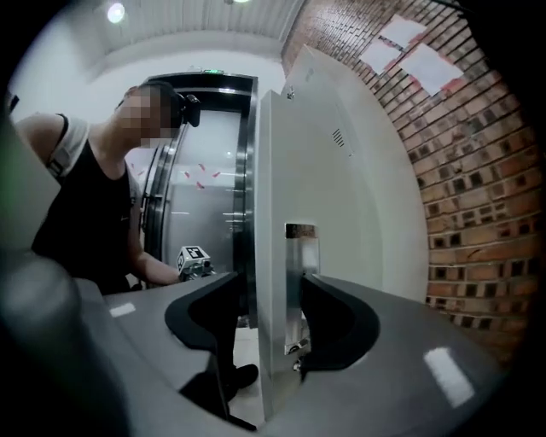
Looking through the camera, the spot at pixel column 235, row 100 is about 59.4 inches away.
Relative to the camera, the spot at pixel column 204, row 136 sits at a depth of 51.9 inches.
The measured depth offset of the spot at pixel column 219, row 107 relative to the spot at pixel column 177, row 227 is 14.5 inches.
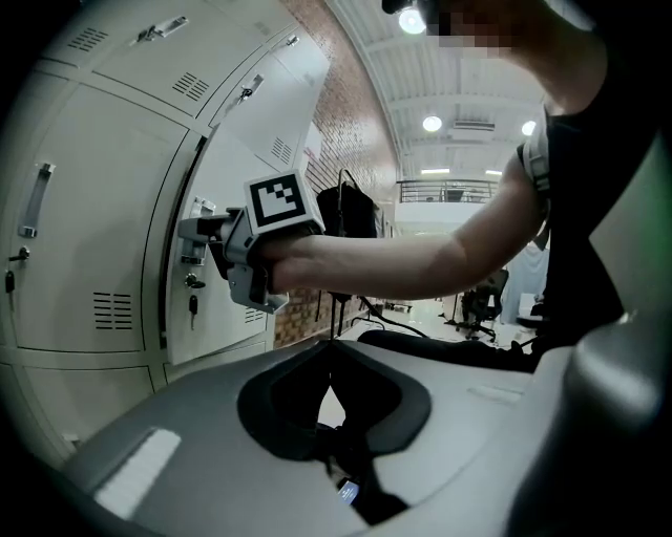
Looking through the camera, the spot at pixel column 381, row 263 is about 6.4 inches away.
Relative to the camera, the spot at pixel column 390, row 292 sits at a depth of 6.8 inches.
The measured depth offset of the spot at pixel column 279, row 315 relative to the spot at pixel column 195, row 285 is 34.8 inches.
